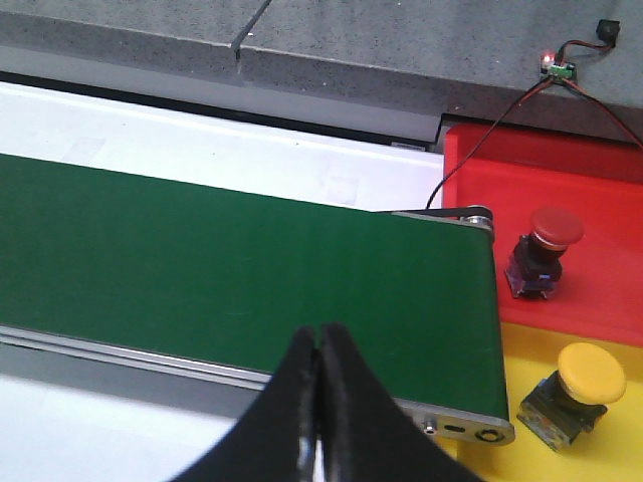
The spot at pixel (212, 410): more than 30 inches from the lens or not? Yes or no?

No.

At what distance from the camera does the spot at pixel (351, 358) appear in inches? No need to be exact.

4

How far off is the spot at pixel (394, 225) from whoever took this picture in inches? No need to be exact.

15

Tell me the distance from the camera to the spot at pixel (494, 30). In inches, please. No need to be exact.

22

I'm trying to figure out if the spot at pixel (459, 162) or the spot at pixel (421, 280) is closer to the camera. Which?

spot at pixel (421, 280)

